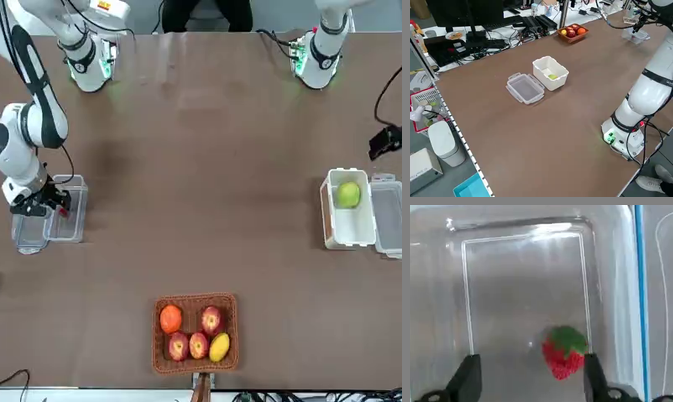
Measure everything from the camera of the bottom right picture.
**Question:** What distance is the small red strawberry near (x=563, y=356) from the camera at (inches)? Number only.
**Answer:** 7.8

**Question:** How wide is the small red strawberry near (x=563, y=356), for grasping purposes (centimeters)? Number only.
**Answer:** 3.4

